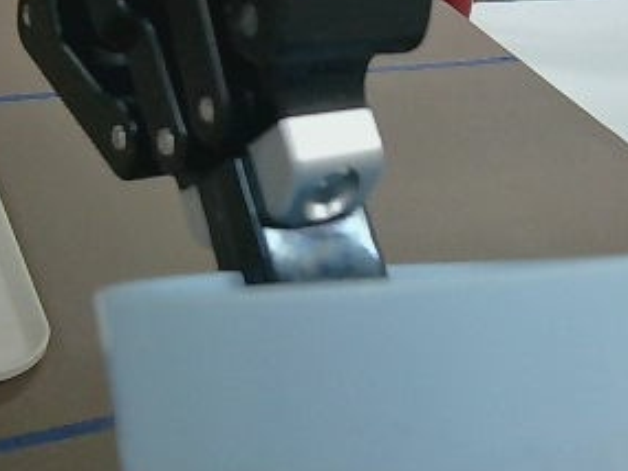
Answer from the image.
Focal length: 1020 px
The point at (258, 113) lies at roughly 7.3 inches from the camera.
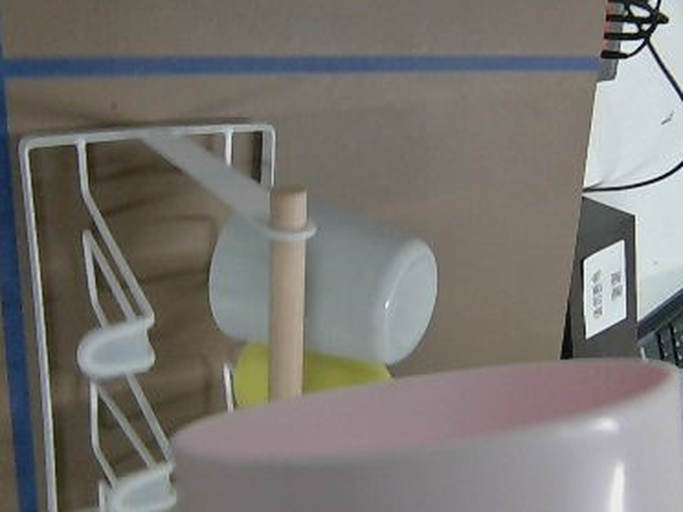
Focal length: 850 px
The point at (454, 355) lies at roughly 24.2 inches from the camera.
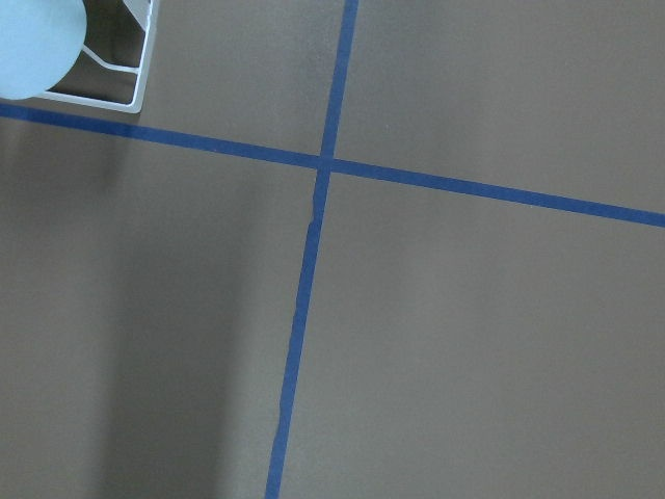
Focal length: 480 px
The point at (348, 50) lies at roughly 14.1 inches from the camera.
